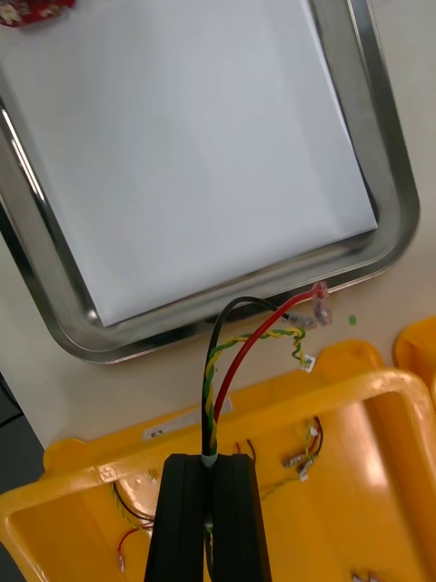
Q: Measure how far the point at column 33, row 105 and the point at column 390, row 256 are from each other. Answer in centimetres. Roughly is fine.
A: Approximately 26 centimetres.
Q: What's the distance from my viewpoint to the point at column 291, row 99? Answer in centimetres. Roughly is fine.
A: Around 23 centimetres.
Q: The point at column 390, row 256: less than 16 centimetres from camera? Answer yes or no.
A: no
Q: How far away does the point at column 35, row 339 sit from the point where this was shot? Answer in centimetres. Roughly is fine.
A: 29 centimetres.
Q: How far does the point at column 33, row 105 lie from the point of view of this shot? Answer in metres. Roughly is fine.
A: Its depth is about 0.24 metres.
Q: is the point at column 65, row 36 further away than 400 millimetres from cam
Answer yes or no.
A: no
